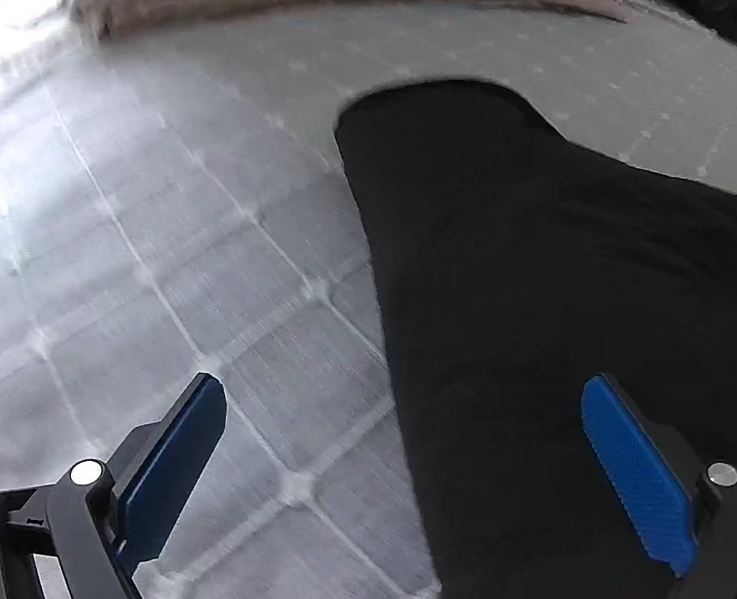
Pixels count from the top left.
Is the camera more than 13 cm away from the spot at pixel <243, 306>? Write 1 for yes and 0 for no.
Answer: 1
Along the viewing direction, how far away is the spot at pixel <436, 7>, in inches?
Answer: Approximately 20.7 in.
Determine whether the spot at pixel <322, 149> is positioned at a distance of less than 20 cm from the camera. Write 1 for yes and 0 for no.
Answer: 0
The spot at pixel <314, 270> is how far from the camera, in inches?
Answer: 10.1 in from the camera.
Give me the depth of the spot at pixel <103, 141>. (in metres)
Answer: It's about 0.317 m away.
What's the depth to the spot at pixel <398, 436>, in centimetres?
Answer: The depth is 20.3 cm.
